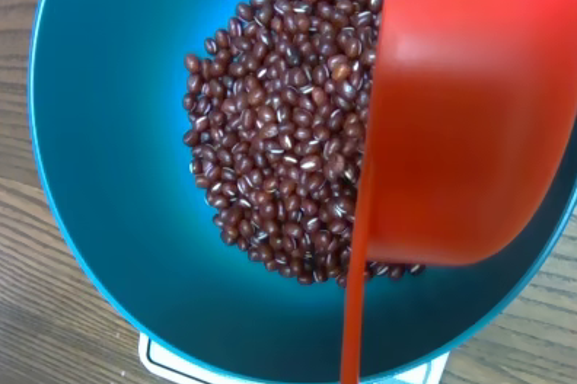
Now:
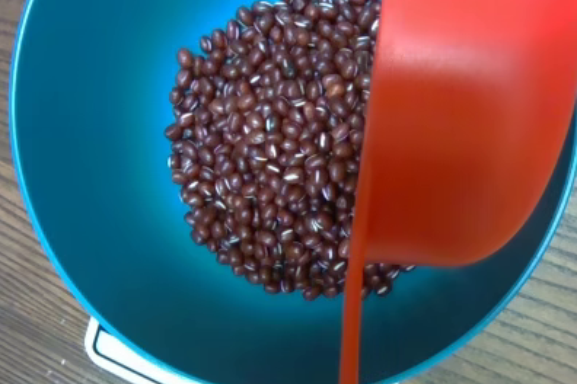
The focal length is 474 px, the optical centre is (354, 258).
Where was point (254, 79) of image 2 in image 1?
[261, 73]
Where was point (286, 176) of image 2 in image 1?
[303, 165]
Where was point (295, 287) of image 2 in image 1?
[327, 275]
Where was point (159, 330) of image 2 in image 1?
[198, 331]
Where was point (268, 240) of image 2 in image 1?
[295, 232]
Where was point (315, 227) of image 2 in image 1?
[339, 212]
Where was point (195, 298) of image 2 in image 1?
[231, 297]
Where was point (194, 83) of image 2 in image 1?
[205, 87]
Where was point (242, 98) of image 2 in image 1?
[252, 93]
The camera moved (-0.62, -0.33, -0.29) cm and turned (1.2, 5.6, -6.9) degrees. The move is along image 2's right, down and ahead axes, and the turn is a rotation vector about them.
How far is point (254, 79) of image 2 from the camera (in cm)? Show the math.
Match in image 1: (261, 73)
Lens distortion: small
Corrected for the turn = (261, 73) rotated by (-1.2, -5.6, 6.9) degrees = (236, 68)
Shift in x = 236 - 254 = -18 px
Pixels from centre = 236 - 354 = -118 px
Depth = (focal length * move right - pixels from centre * move ahead) / shift = (474 * (-0.62) - (-118) * (-0.29)) / (-18) = (-293.88 - 34.22) / (-18) = -328.1 / (-18) = 18.2 cm
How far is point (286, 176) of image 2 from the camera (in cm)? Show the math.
Match in image 1: (303, 165)
Lens distortion: small
Corrected for the turn = (303, 165) rotated by (-1.2, -5.6, 6.9) degrees = (267, 166)
Shift in x = 267 - 286 = -19 px
Pixels from centre = 267 - 354 = -87 px
Depth = (focal length * move right - pixels from centre * move ahead) / shift = (474 * (-0.62) - (-87) * (-0.29)) / (-19) = (-293.88 - 25.23) / (-19) = -319.11 / (-19) = 16.8 cm
